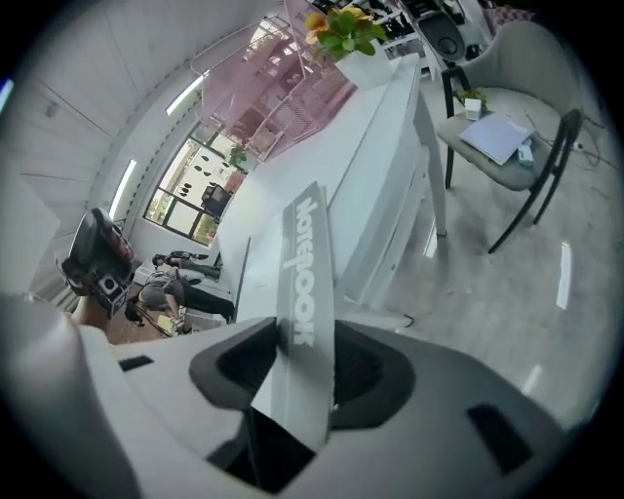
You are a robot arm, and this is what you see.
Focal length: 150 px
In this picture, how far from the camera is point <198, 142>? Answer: 310.8 centimetres
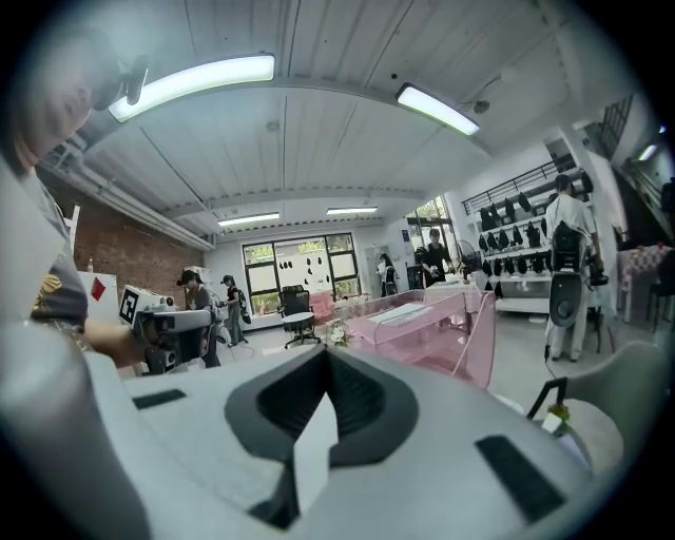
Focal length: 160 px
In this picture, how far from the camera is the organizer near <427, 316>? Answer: 32.7 centimetres
